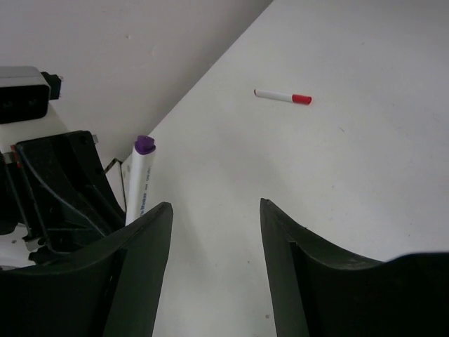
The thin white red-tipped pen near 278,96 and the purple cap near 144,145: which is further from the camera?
thin white red-tipped pen

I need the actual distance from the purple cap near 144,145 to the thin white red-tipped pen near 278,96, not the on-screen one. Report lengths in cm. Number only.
34.8

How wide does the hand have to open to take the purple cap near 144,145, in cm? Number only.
1.1

